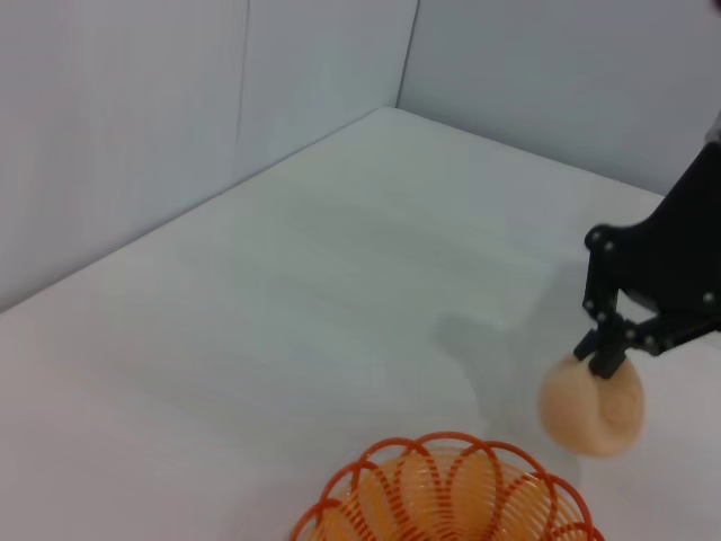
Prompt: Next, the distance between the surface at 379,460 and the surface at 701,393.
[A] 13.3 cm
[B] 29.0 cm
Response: [B]

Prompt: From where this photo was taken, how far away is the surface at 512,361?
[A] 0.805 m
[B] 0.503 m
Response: [B]

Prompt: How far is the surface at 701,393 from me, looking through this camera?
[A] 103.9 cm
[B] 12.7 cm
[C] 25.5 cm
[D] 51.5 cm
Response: [D]

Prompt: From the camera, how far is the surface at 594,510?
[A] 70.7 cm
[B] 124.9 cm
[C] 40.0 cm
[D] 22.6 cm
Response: [C]

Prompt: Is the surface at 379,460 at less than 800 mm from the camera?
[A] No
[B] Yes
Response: [B]

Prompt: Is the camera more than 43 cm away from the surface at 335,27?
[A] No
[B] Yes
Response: [B]

